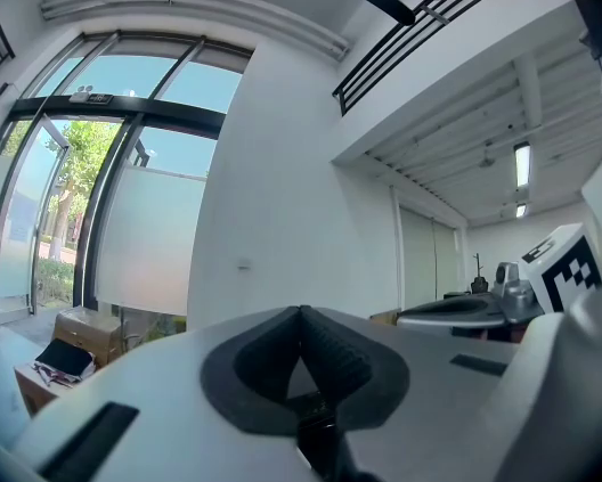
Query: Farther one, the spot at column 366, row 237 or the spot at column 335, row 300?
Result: Probably the spot at column 366, row 237.
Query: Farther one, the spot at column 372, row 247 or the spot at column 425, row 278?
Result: Probably the spot at column 425, row 278.
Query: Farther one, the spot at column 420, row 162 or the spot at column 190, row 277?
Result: Probably the spot at column 420, row 162.
